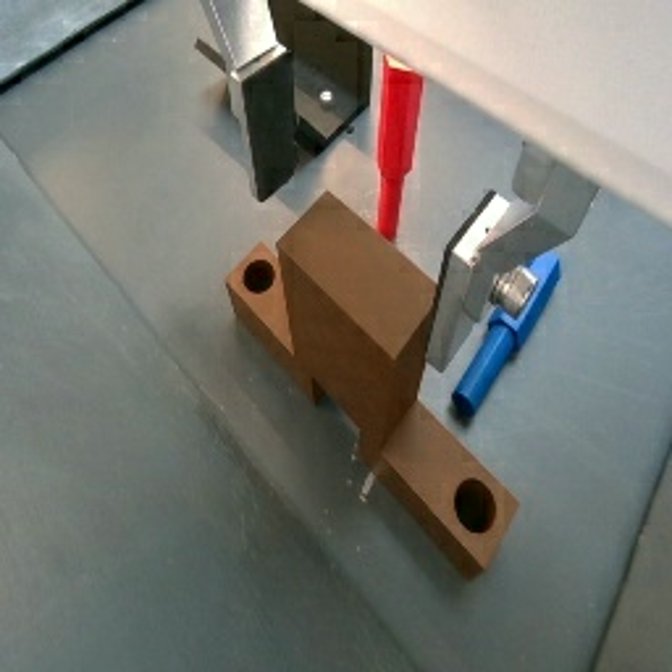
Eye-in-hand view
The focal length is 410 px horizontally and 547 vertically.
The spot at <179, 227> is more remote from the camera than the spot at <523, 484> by 3.2 inches.
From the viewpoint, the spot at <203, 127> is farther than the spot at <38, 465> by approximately 7.5 inches.
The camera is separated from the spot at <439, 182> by 12.3 inches.
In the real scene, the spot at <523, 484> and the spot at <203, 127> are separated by 12.4 inches, point to point.
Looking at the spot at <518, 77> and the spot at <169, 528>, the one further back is the spot at <169, 528>.
